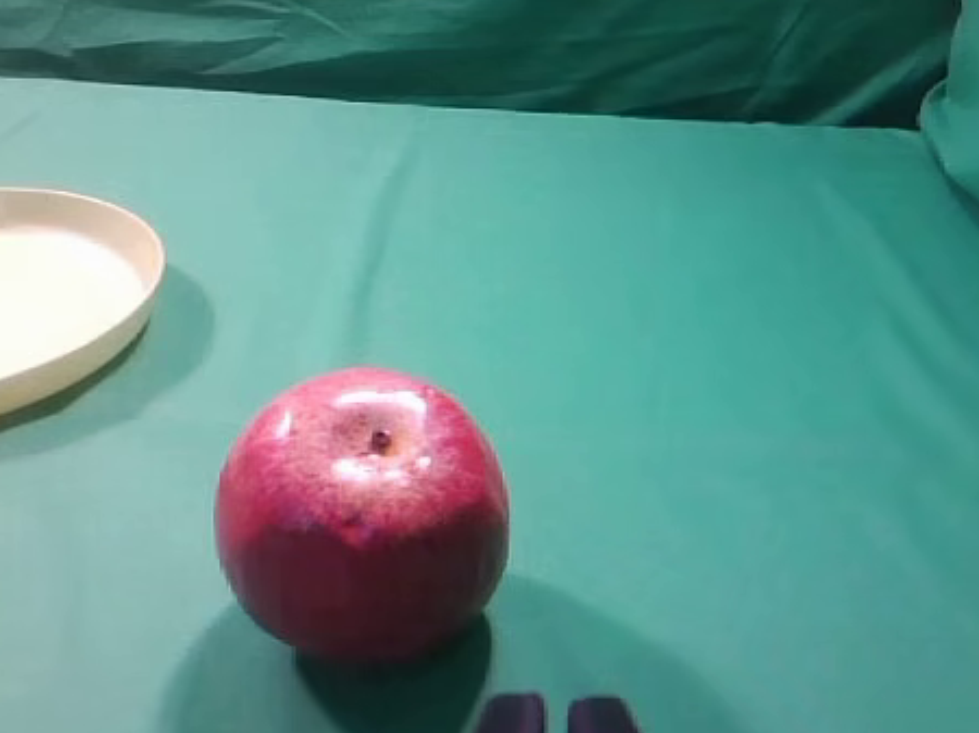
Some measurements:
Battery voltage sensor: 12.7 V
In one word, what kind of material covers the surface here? Cloth
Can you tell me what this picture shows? A shiny red apple sits on a green cloth, with part of a cream-coloured dish at the left and two dark gripper tips at the bottom edge.
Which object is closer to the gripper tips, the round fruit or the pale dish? The round fruit
How much is the width of the apple seen at column 362, row 512 (mm)? No need to be exact. 76 mm
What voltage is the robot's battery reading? 12.7 V
